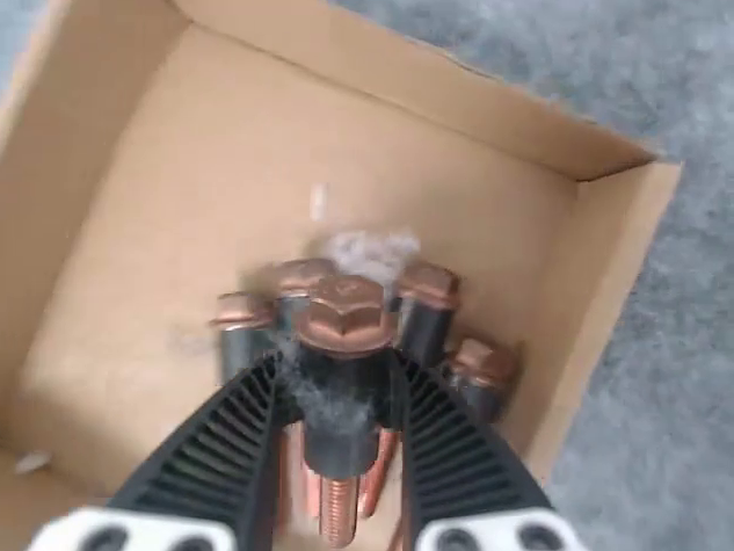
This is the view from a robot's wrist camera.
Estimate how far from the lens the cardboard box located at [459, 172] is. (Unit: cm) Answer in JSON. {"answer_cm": 16.0}
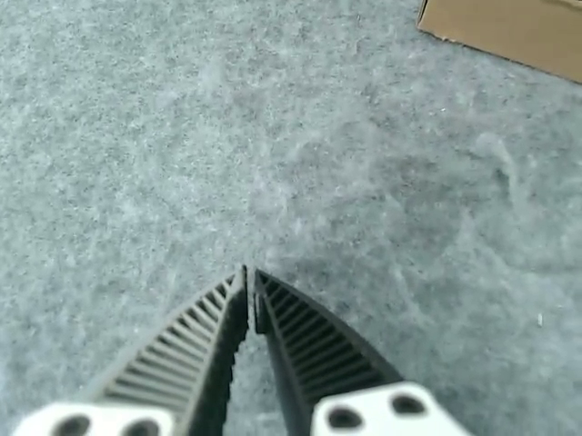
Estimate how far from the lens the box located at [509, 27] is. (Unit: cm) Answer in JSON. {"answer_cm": 17.1}
